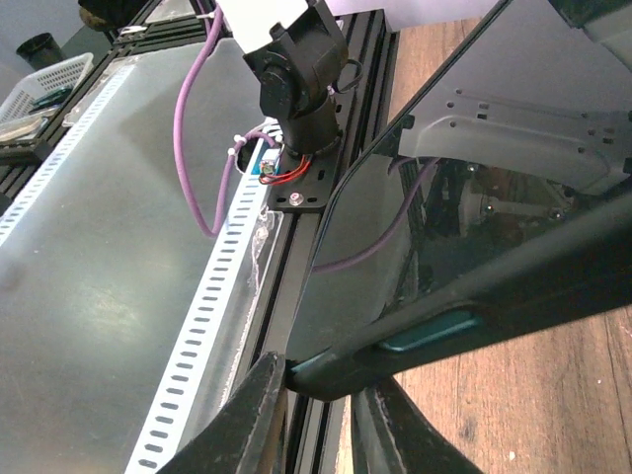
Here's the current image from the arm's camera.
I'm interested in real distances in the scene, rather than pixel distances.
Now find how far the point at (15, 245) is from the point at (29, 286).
9.3 cm
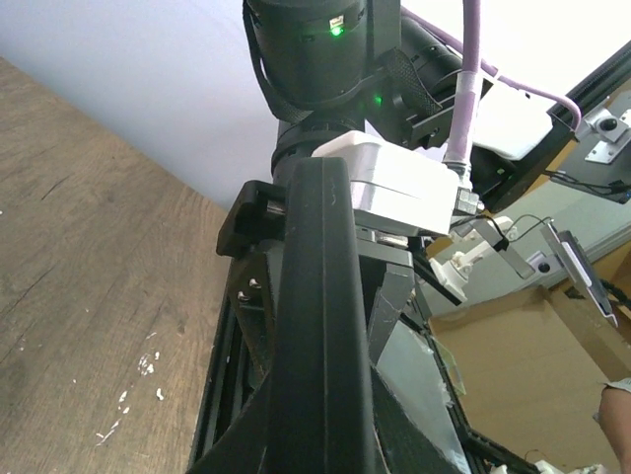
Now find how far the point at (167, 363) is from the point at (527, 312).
355.1 cm
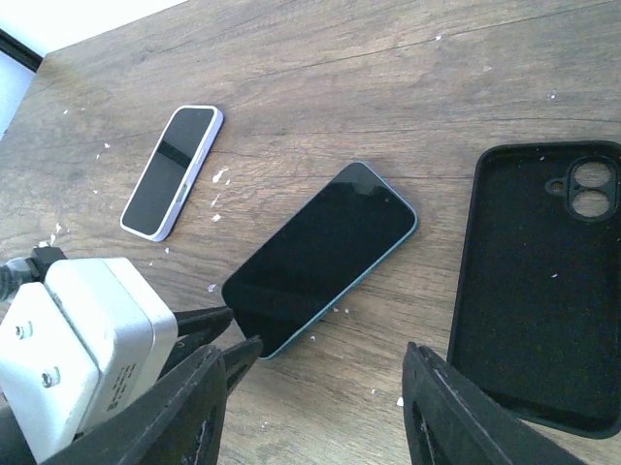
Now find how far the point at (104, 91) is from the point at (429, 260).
55.7 cm
